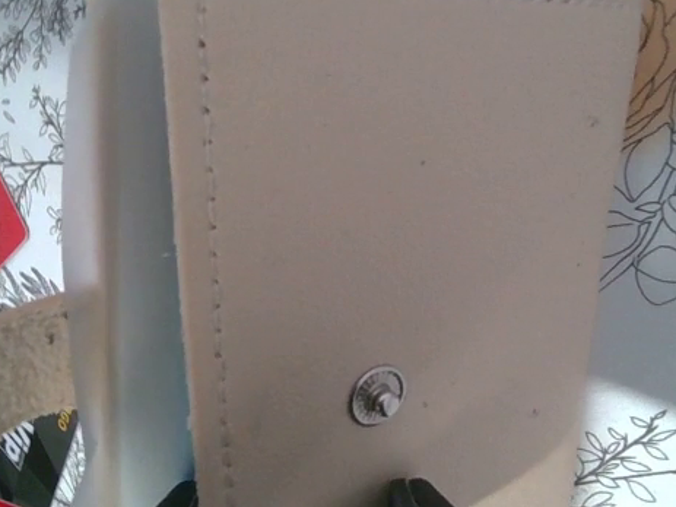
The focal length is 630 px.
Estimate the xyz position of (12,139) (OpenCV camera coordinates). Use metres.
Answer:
(-0.100, -0.035, 0.187)

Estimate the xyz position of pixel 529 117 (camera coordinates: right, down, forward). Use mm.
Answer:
(26, -18, 88)

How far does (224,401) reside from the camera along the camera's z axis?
2.81 inches

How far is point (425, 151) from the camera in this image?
3.11 inches

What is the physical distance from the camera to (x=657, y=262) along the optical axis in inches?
4.20

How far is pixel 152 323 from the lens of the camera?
0.258ft

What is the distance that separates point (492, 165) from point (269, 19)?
1.46 inches

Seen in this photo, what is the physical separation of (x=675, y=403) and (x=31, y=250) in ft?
0.585

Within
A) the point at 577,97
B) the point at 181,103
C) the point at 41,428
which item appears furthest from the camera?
the point at 41,428

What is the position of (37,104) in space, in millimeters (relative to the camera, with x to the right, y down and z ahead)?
(-87, -43, 179)

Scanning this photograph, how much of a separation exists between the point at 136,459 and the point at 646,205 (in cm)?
9.0

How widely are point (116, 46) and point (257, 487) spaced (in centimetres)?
5.5

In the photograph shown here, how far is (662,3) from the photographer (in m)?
0.100

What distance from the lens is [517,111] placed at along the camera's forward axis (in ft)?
0.282

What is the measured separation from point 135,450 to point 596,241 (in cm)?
7.9

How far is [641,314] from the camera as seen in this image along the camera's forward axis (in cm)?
10.9

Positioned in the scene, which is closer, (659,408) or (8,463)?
(659,408)

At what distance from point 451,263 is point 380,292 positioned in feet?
0.040

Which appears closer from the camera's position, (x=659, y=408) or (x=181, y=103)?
(x=181, y=103)

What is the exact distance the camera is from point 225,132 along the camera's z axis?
0.064 m

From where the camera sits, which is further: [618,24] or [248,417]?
[618,24]

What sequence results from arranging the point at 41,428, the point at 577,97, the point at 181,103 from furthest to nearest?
the point at 41,428, the point at 577,97, the point at 181,103

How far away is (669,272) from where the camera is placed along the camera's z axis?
106 mm
